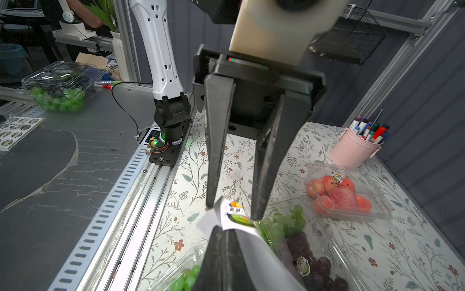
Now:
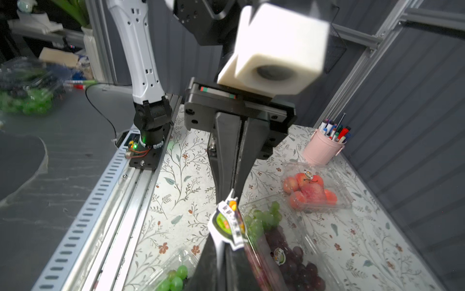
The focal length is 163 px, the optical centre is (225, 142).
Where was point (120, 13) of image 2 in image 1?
[141, 10]
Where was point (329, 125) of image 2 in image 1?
[362, 123]
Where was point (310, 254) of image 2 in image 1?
[339, 267]
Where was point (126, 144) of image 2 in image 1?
[147, 140]
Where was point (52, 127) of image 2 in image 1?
[83, 123]
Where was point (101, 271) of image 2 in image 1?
[119, 262]
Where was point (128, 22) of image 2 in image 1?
[148, 19]
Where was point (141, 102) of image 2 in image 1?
[160, 98]
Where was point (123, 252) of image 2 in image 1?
[140, 245]
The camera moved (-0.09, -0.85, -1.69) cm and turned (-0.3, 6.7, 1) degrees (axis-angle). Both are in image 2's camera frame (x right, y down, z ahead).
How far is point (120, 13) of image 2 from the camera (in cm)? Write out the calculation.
Match in image 1: (141, 10)
Lens distortion: small, but non-square pixels can throw off triangulation
Depth by eye ≈ 30.9 cm
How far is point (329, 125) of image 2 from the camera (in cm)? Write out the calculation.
Match in image 1: (362, 123)
Lens distortion: small
Without the rotation = (362, 123) rotated by (0.3, -6.7, -1) degrees = (332, 122)
Shift in x = 332 − 329 = 3 px, too small to triangulate
Depth by eye ≈ 55.4 cm
